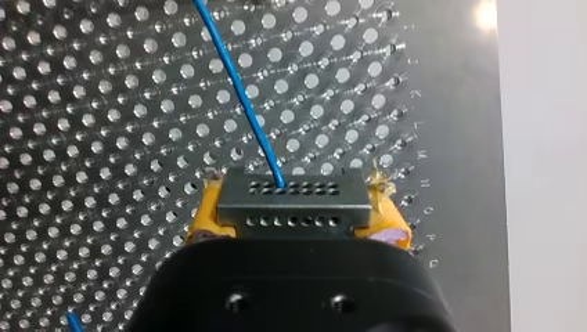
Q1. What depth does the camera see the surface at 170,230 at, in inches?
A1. The camera is 13.1 inches from the surface at 170,230.

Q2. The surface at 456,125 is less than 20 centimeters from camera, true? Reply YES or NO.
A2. NO

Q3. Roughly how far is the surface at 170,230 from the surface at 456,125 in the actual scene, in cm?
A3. It's about 23.0 centimeters.

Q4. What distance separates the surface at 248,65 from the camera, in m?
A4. That's 0.295 meters.

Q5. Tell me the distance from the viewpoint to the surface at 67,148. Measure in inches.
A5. The surface at 67,148 sits about 12.4 inches away.

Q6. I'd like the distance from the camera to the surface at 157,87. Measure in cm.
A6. Maybe 29.9 centimeters.

